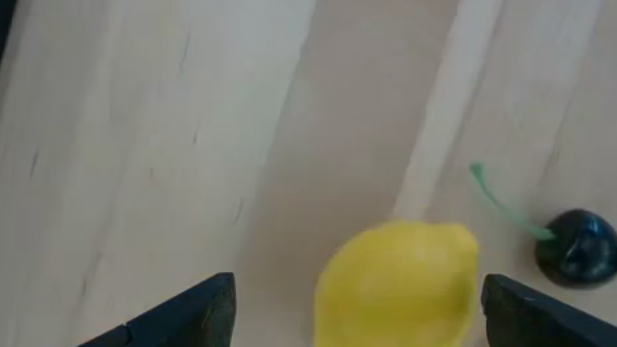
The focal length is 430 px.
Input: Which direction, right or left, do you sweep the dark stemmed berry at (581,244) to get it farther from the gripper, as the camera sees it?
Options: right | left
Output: right
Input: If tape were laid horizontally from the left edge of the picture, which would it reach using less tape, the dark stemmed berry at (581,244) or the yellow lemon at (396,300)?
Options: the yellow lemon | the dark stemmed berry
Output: the yellow lemon
